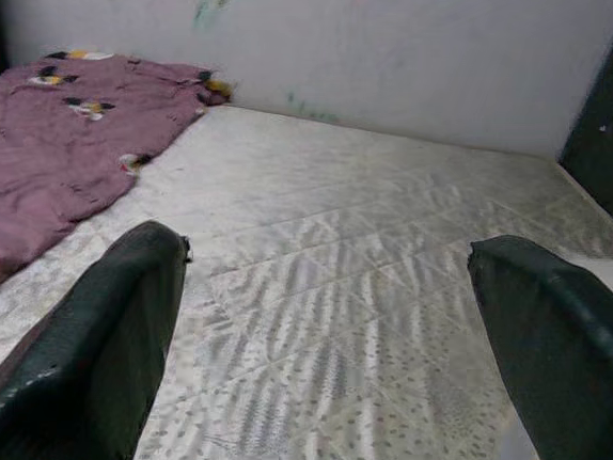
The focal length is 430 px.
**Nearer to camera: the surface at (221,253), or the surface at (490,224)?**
The surface at (221,253)

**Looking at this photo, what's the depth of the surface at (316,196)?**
Approx. 937 mm

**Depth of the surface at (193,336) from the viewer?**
Approx. 568 mm

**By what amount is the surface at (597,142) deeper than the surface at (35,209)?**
Approx. 411 mm

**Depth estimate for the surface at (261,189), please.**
Approx. 930 mm

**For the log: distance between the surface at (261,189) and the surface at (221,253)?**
Approx. 245 mm

